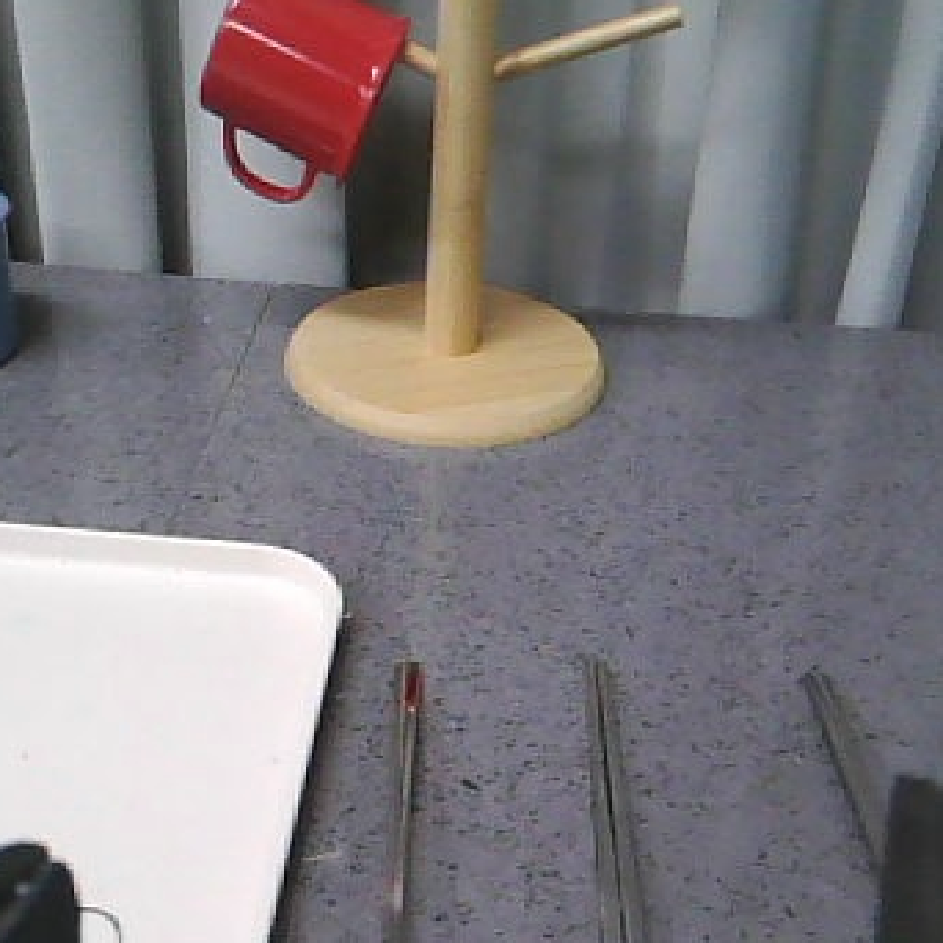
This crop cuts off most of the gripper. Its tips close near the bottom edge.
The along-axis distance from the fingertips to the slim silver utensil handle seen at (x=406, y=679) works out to 12.1 in.
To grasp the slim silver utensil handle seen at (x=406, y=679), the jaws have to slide left.
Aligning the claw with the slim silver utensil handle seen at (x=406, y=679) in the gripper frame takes 0.9 in to the left and 4.9 in down.
